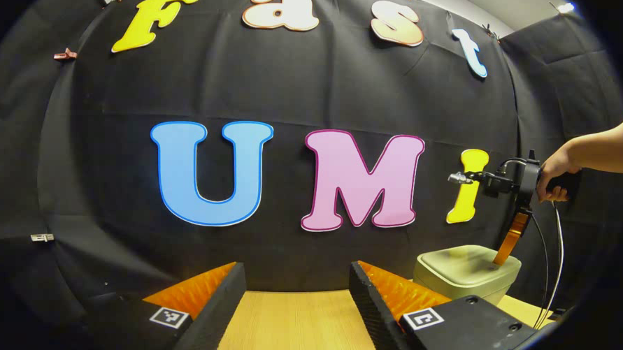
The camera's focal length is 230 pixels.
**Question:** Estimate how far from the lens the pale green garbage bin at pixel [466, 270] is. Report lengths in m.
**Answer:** 0.31 metres.

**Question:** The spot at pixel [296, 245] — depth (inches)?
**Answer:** 23 inches.

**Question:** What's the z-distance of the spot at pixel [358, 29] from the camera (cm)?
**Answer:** 55 centimetres.

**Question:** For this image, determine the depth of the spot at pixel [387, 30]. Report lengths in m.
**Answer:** 0.57 metres.

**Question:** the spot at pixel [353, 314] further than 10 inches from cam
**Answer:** Yes.

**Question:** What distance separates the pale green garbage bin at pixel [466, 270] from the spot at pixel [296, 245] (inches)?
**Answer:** 17 inches.

